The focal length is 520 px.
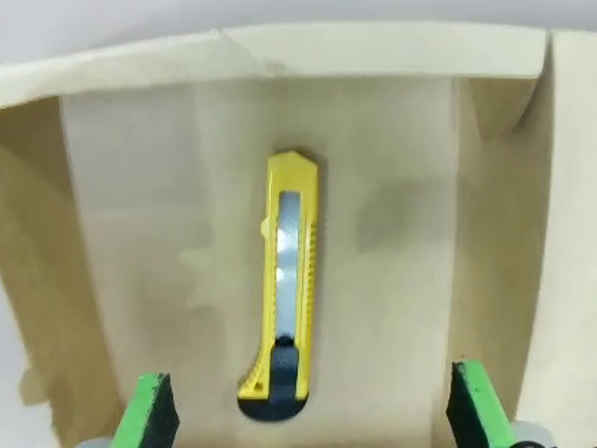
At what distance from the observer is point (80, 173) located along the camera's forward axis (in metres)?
0.228

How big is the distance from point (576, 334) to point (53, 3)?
0.852 feet

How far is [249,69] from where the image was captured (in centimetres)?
13.8

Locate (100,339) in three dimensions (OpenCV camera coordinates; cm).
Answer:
(-10.1, 5.9, 24.6)

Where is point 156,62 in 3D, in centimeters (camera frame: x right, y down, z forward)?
(-3.9, -4.5, 13.5)

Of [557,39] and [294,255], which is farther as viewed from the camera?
[294,255]

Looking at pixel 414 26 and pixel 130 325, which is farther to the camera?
pixel 130 325

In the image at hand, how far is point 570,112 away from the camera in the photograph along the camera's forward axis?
0.467 feet

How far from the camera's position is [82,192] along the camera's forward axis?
0.231 m

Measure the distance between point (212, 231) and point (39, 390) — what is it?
4.23 inches

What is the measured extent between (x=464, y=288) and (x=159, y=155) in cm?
15.6

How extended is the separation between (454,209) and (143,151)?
149mm

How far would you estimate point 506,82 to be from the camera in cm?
16.5

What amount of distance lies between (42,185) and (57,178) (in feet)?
0.059

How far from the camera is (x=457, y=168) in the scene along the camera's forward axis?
23.5 cm

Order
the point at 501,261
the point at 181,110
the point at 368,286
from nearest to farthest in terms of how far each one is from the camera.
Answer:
1. the point at 501,261
2. the point at 181,110
3. the point at 368,286

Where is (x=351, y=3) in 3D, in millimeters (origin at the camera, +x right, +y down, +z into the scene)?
(23, -97, 212)

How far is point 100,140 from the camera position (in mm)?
224

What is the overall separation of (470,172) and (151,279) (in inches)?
6.32

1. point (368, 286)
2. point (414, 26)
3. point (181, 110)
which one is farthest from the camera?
point (368, 286)

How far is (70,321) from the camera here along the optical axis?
0.212 metres

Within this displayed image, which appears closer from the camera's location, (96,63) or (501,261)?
(96,63)

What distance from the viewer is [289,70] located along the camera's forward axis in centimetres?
13.7
